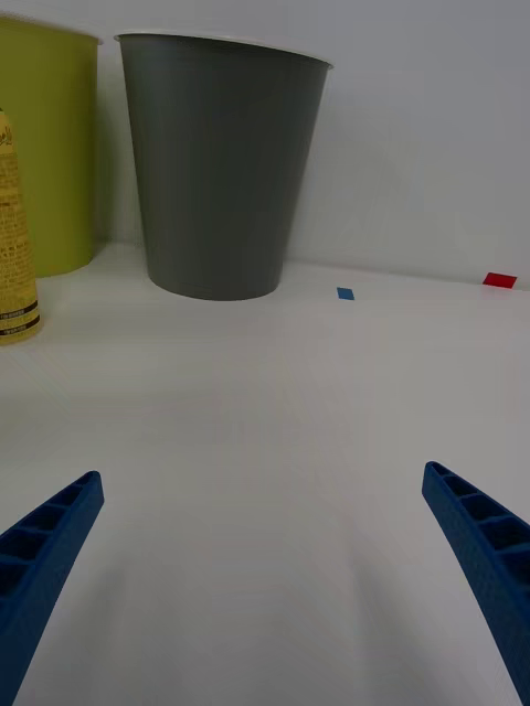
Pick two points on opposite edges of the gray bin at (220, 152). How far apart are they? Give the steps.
Actual size ≈ 22.8 cm
Edges: (187, 295), (225, 40)
Size in the image = √((225 − 187)² + (295 − 40)²) = 258 px
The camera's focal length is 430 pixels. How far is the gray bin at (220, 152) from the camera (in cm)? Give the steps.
Distance from the camera = focal length × actual size ÷ size in the image = 430 × 22.8 ÷ 258 = 38.0 cm
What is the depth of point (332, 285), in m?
0.547
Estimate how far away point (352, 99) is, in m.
0.518
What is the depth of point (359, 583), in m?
0.198
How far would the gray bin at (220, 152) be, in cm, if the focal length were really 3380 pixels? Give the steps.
Distance from the camera = focal length × actual size ÷ size in the image = 3380 × 22.8 ÷ 258 = 298.7 cm
